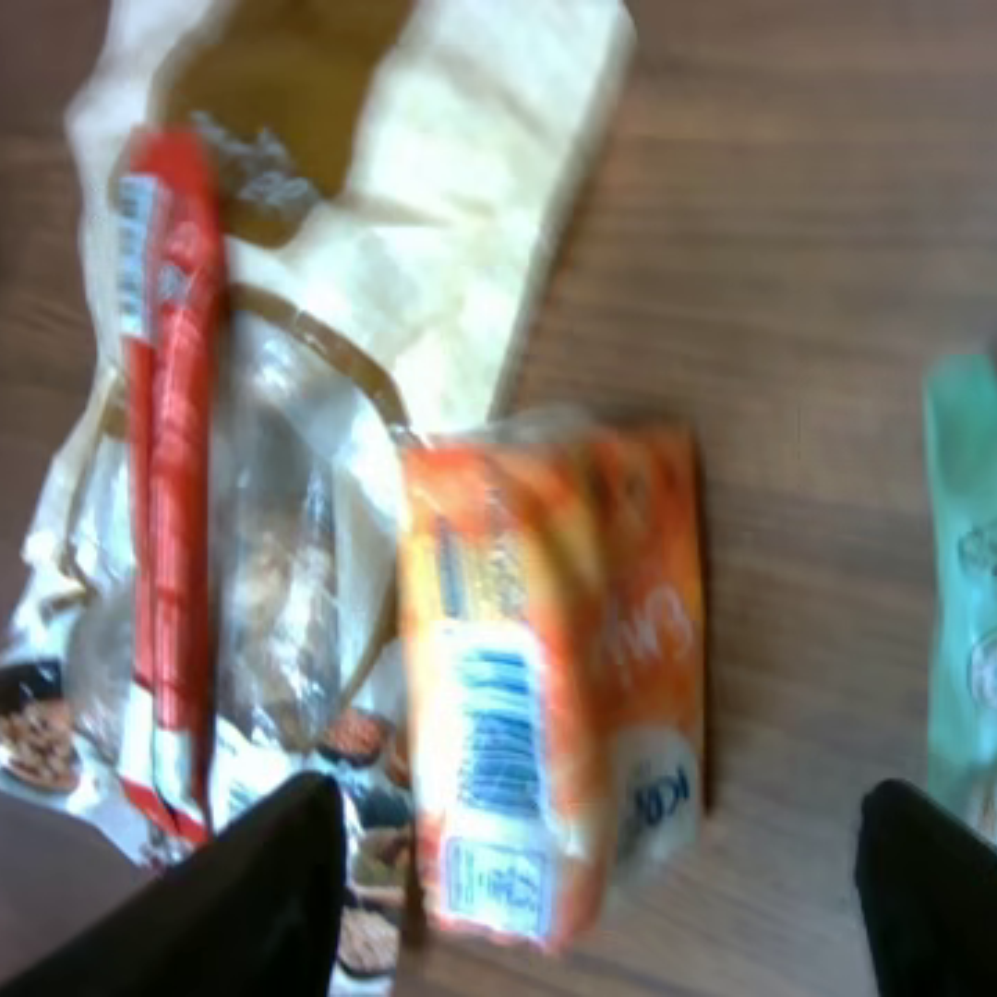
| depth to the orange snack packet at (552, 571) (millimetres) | 124 |
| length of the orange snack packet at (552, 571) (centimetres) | 7.1 |
